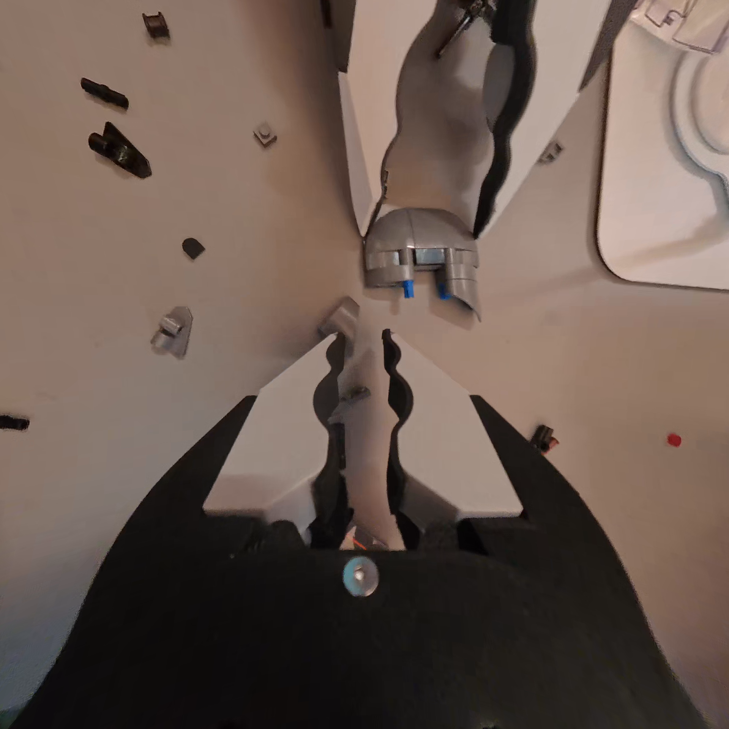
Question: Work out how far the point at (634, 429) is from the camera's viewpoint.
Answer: Looks like 8.3 in.

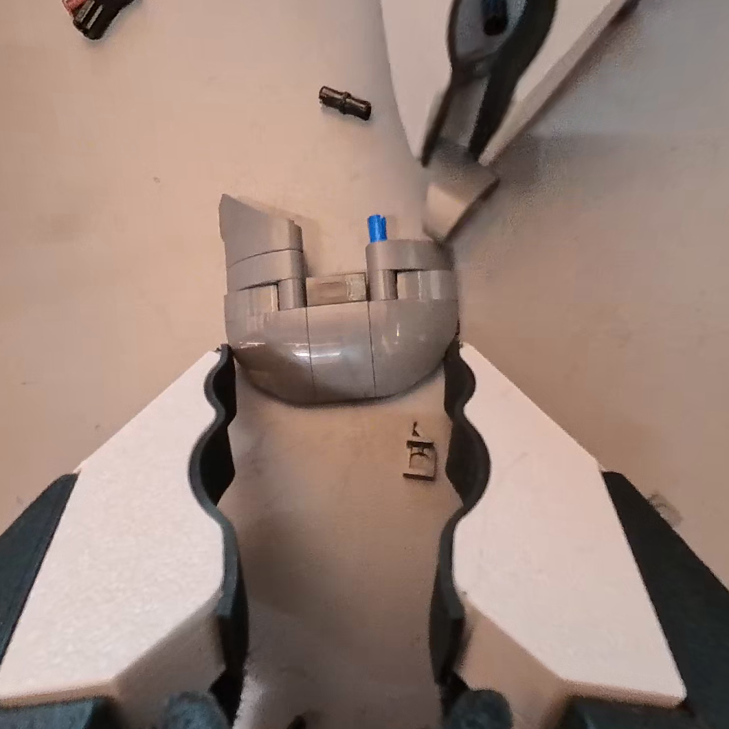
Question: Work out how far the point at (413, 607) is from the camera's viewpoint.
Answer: Looks like 5.4 in.

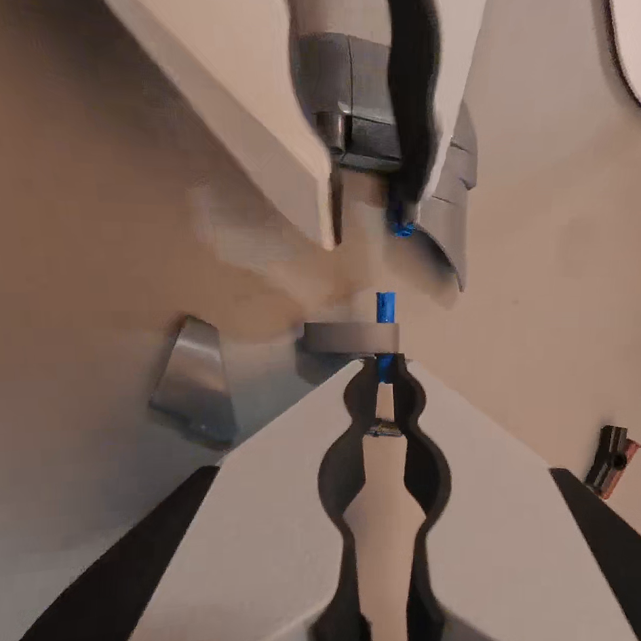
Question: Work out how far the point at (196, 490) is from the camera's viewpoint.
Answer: Looks like 3.5 in.

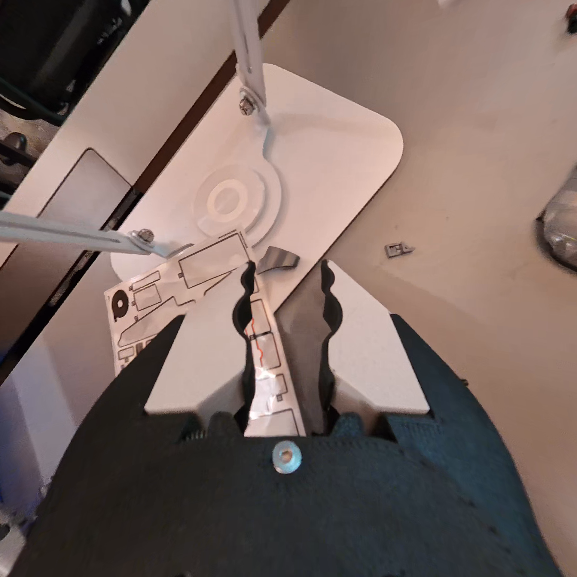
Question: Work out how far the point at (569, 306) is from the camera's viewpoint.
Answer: Looks like 4.9 in.

